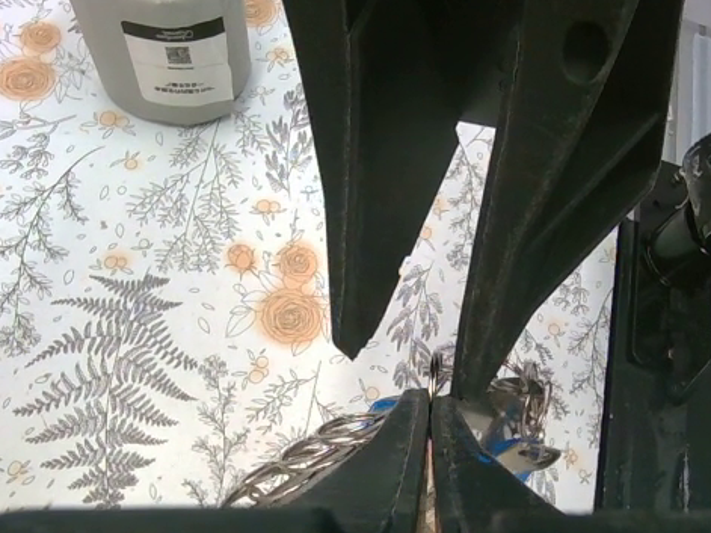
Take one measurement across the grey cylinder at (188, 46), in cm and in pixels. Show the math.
True size ≈ 10.4 cm
Edge pixels: (86, 46), (248, 46)
Size in the image = 248 − 86 = 162 px
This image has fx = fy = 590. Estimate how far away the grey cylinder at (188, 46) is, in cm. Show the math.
Depth = focal length × true size ÷ size in the image = 590 × 10.4 ÷ 162 = 37.9 cm
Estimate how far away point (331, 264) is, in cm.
14.3
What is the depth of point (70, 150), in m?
0.42
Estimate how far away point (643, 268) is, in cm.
48.2
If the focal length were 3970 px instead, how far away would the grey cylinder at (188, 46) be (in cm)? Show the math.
Depth = focal length × true size ÷ size in the image = 3970 × 10.4 ÷ 162 = 254.9 cm
